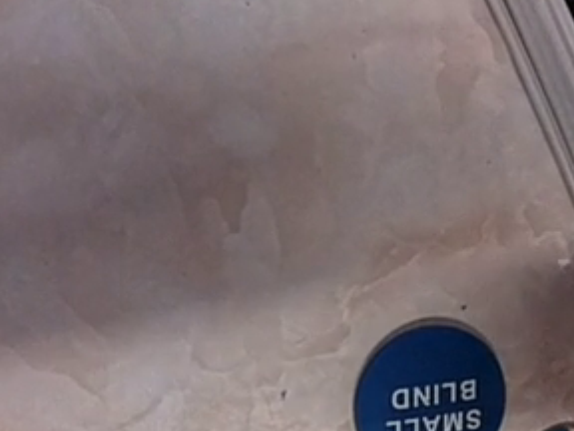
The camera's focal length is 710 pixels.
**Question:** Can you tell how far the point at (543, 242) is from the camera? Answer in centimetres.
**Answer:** About 21.4 cm.

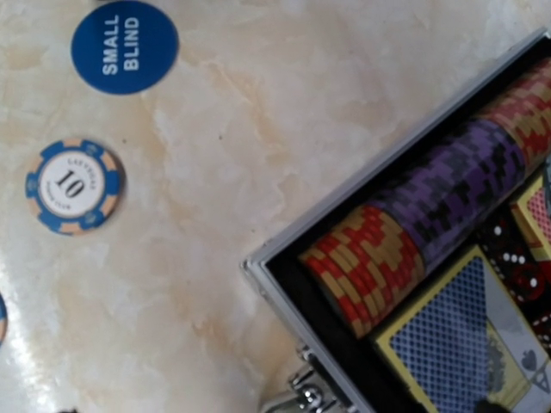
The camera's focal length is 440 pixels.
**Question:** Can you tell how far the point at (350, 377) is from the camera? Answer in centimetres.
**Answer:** About 15.4 cm.

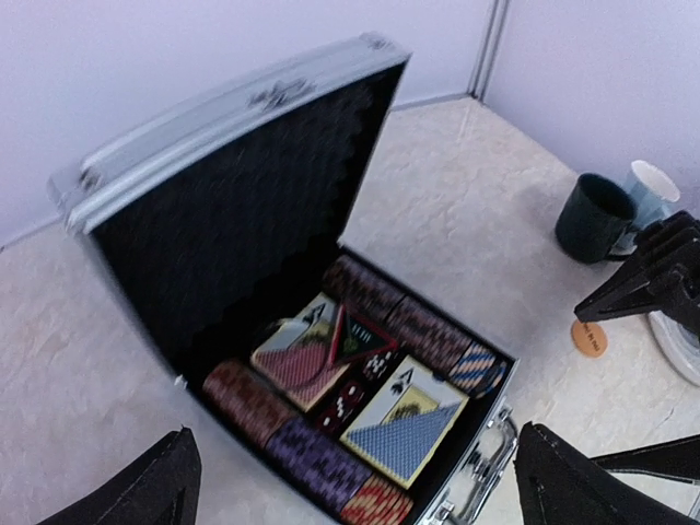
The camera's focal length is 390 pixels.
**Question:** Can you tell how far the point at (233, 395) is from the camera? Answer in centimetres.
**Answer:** About 26.2 cm.

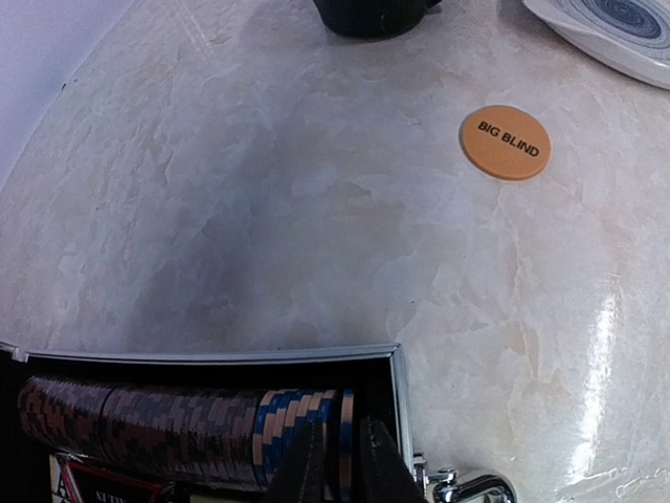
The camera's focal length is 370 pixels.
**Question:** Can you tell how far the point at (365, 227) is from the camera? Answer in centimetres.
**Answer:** About 17.4 cm.

